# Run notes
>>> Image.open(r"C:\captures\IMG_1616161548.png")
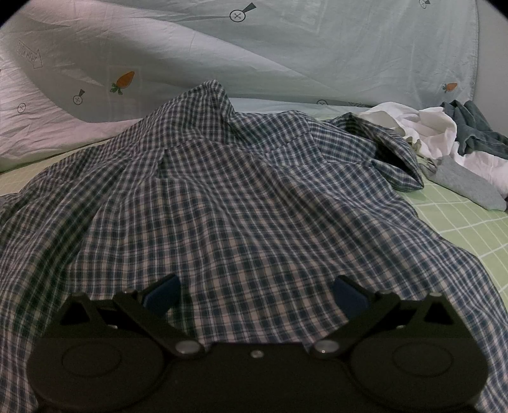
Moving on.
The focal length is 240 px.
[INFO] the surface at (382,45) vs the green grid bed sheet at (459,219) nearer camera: the green grid bed sheet at (459,219)
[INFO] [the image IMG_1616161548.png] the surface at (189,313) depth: 5 inches
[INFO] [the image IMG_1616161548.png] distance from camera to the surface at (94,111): 14 inches
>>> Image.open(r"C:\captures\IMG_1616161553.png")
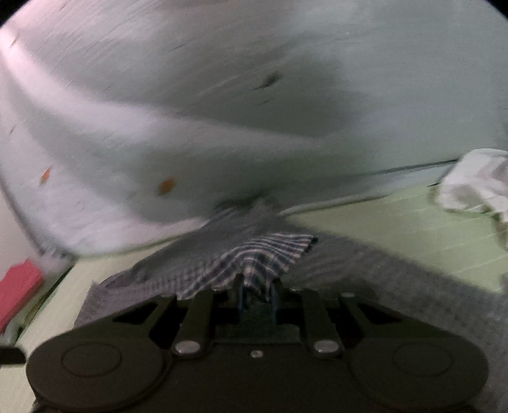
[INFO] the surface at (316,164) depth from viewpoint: 15 inches
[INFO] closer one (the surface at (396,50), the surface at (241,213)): the surface at (396,50)
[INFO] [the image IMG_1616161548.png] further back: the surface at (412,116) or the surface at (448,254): the surface at (412,116)
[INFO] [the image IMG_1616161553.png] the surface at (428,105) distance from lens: 11 inches
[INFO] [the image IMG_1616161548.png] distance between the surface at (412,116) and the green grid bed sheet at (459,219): 14 inches
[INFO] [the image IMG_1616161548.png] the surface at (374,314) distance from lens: 3 inches
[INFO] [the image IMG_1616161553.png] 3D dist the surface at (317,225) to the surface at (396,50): 12 inches
